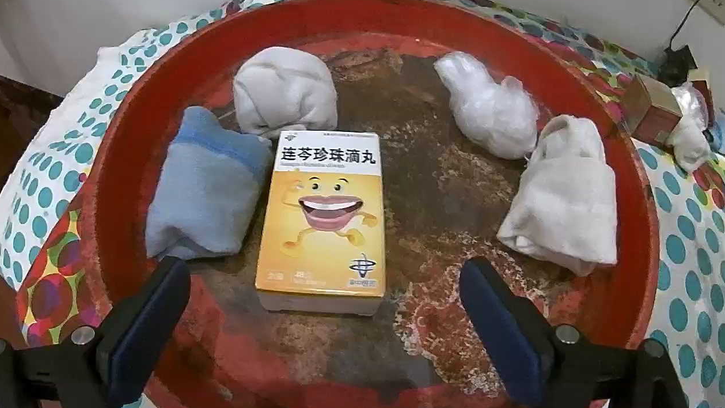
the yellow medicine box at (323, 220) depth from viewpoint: 15.0 cm
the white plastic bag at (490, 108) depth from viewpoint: 19.2 cm
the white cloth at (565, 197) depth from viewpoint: 14.4 cm
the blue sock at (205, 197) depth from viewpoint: 14.9 cm
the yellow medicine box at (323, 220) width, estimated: 5.1 cm
